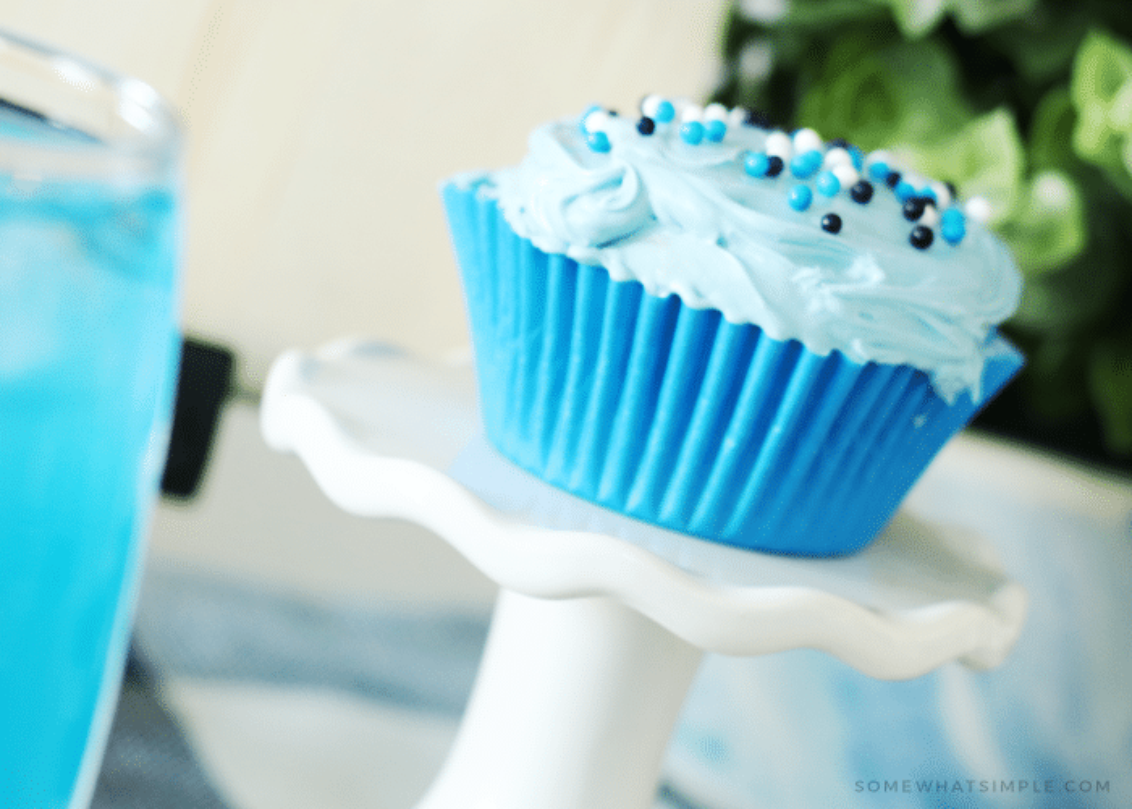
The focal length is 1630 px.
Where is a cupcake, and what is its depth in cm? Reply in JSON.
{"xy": [728, 324], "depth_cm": 19.0}
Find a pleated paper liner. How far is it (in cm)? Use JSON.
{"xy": [686, 403], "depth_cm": 19.9}
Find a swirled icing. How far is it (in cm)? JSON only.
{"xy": [759, 248], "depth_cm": 19.0}
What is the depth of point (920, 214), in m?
0.20
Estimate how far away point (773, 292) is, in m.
0.19
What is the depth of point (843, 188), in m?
0.20
